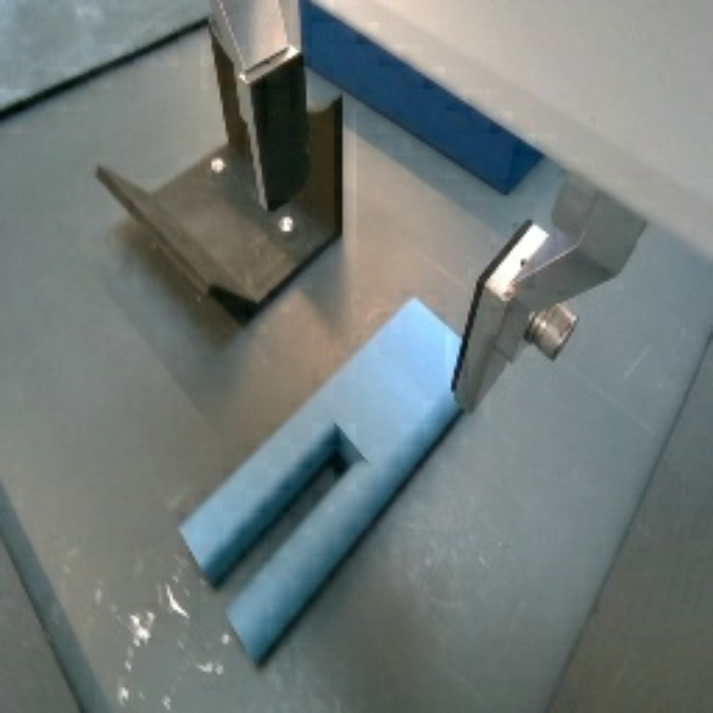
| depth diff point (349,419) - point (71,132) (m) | -0.15 |
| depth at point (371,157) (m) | 0.35 |
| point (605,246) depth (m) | 0.09 |
